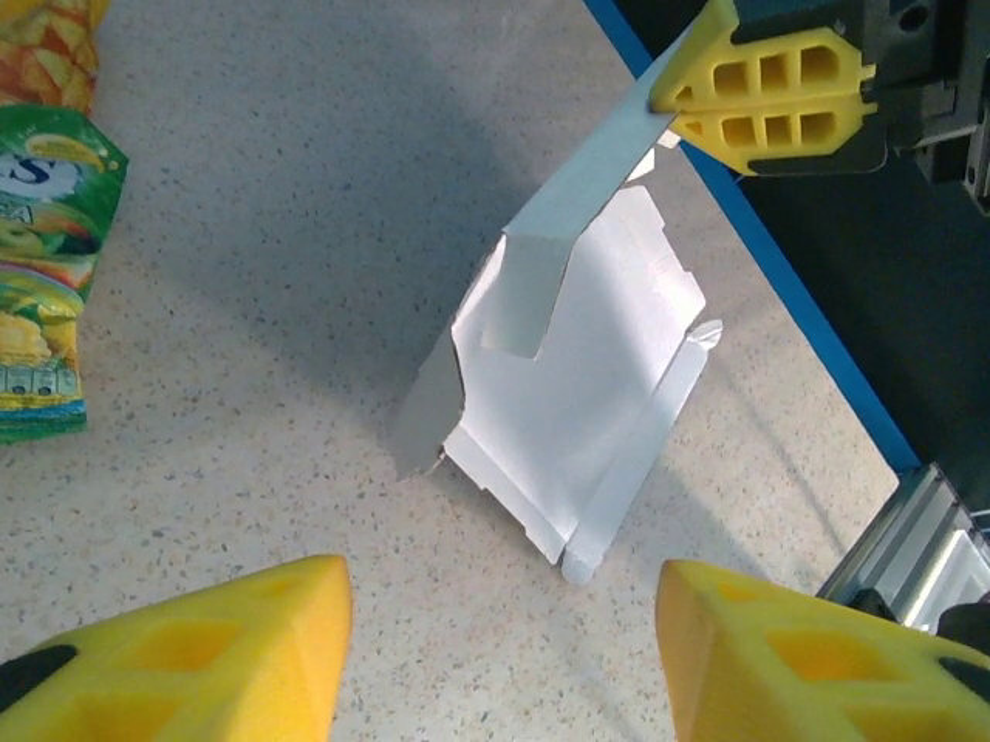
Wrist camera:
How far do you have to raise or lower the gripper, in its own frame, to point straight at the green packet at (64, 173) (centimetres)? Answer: 3 up
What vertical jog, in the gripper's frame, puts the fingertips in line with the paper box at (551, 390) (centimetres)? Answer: 12 down
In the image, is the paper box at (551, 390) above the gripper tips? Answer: yes
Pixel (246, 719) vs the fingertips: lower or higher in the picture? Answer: lower
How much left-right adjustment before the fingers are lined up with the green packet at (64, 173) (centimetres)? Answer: 21 to the left
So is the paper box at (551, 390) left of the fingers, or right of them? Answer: right
